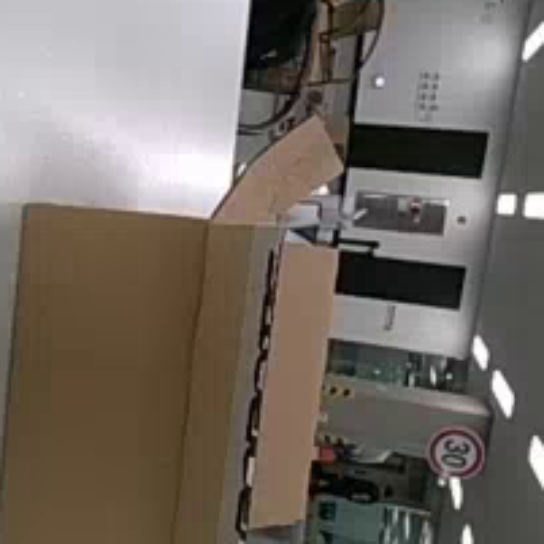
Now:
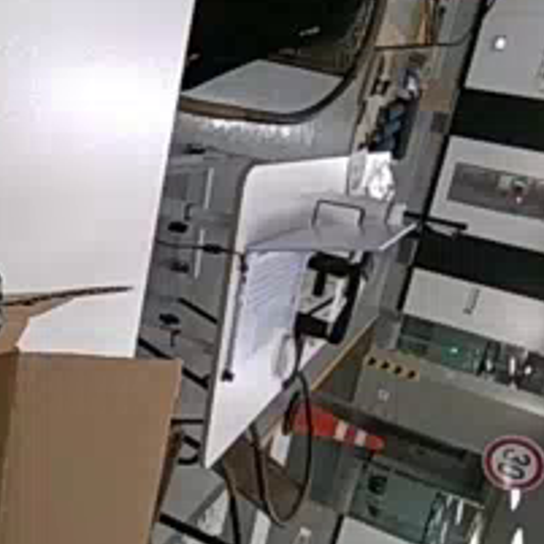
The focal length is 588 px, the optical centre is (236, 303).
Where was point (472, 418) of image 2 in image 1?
[407, 425]
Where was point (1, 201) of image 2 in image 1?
[175, 133]
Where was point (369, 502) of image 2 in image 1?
[321, 529]
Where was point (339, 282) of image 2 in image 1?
hidden
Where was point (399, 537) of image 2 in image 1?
out of view
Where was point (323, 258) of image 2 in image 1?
hidden
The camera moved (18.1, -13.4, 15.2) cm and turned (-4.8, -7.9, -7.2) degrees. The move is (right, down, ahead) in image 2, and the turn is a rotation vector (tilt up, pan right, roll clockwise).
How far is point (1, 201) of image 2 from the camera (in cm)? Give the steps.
In image 1: (175, 133)
Lens distortion: small
Corrected for the turn = (175, 133) rotated by (4.8, 7.9, 7.2) degrees = (281, 77)
Parallax in x = 281 - 1 = 280 px
Pixels from centre = 281 - 236 = 45 px
Depth = (focal length · move right - pixels from centre · move ahead) / parallax = (588 · 18.1 - 45 · 15.2) / 280 = (10642.8 - 684) / 280 = 9958.8 / 280 = 35.6 cm
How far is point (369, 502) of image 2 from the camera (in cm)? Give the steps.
In image 1: (321, 529)
Lens distortion: small
Corrected for the turn = (321, 529) rotated by (4.8, 7.9, 7.2) degrees = (376, 493)
Parallax in y = 493 - 502 = -9 px, too small to triangulate
Depth ≈ 1040.4 cm
